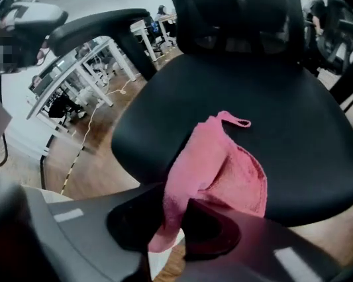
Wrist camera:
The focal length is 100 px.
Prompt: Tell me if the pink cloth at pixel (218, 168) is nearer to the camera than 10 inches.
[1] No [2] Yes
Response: 2

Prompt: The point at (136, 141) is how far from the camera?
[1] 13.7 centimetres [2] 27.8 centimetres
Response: 1

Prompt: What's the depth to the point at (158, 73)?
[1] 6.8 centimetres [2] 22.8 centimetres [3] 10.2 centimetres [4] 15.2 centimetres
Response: 2

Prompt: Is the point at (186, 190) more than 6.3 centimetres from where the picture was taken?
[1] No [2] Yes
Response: 2

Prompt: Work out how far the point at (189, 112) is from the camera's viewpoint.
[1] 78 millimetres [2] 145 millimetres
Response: 2

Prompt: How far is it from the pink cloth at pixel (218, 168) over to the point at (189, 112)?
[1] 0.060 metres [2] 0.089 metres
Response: 2

